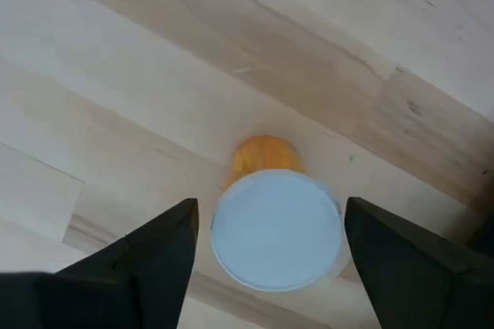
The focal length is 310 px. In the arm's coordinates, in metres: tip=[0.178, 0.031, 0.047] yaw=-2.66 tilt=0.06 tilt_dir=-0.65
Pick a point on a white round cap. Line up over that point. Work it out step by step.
White round cap: pixel (277, 229)
Where the gripper would land: (273, 210)
Error right in the picture ≈ 0.001 m
Error up in the picture ≈ -0.003 m
Picture right, in the arm's axes = (cos(yaw), sin(yaw)) = (cos(-2.66), sin(-2.66)) = (-0.886, -0.463)
Picture up, in the arm's axes = (-sin(yaw), cos(yaw)) = (0.463, -0.886)
Move = error right × picture right + error up × picture up = 0.001 × (-0.886, -0.463) + (-0.003) × (0.463, -0.886) = (-0.002, 0.002) m
New position = tip + move = (0.178, 0.031) + (-0.002, 0.002) = (0.176, 0.033) m
Distance to move = √((-0.002)² + 0.002²) = 0.003 m
Lined up to begin with (within 0.02 m)? 0.003 < 0.02, so yes
